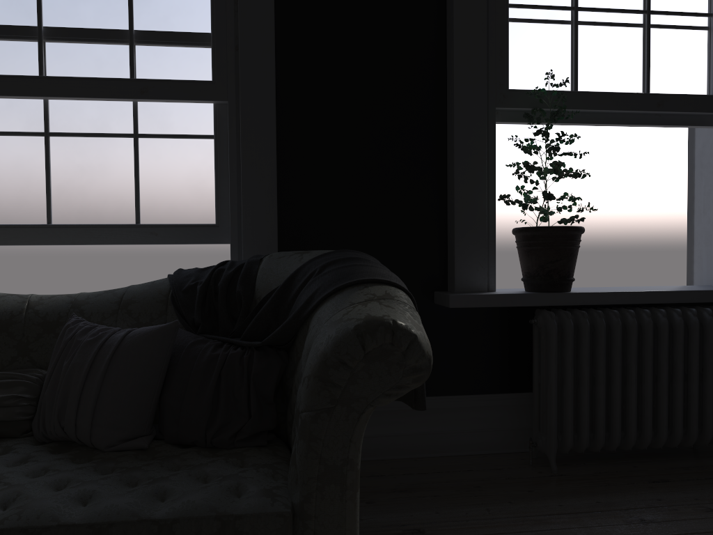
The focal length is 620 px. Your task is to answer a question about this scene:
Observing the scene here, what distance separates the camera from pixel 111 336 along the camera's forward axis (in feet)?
7.42

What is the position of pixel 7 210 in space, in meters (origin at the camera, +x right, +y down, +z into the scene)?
(-1.74, -0.34, 3.07)

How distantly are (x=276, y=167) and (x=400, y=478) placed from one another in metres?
1.68

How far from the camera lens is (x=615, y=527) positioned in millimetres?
2504

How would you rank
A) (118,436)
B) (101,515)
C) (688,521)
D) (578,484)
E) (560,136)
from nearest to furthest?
1. (101,515)
2. (118,436)
3. (688,521)
4. (578,484)
5. (560,136)

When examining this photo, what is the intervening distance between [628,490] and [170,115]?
114 inches

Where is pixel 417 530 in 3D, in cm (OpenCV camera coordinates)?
(25, 101, 250)

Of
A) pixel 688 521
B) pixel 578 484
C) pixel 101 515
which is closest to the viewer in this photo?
pixel 101 515

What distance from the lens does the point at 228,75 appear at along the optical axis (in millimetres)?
3118

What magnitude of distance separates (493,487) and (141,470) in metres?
1.73

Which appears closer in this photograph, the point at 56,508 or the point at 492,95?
the point at 56,508

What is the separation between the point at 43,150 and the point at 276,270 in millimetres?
1530

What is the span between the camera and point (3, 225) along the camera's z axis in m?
3.05

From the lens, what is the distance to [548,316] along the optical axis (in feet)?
10.3

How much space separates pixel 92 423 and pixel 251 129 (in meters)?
1.64

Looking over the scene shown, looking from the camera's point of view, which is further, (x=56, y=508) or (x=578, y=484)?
(x=578, y=484)

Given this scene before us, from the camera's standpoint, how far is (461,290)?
3292 millimetres

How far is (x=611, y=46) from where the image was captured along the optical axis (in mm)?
3416

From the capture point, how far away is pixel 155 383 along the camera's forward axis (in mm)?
2207

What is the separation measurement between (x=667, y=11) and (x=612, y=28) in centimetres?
34

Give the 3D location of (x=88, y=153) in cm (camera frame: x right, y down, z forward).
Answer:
(-135, -64, 312)

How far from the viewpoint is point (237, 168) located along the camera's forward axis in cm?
316
